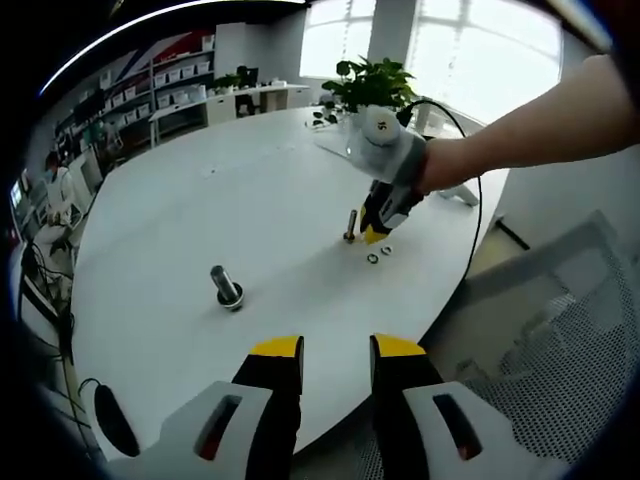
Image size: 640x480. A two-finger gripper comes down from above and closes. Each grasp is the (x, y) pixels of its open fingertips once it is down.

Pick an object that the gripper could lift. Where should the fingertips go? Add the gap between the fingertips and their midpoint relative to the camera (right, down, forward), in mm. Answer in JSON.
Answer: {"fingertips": [[211, 295], [239, 278]], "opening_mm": 41, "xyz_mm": [-128, 52, 226]}

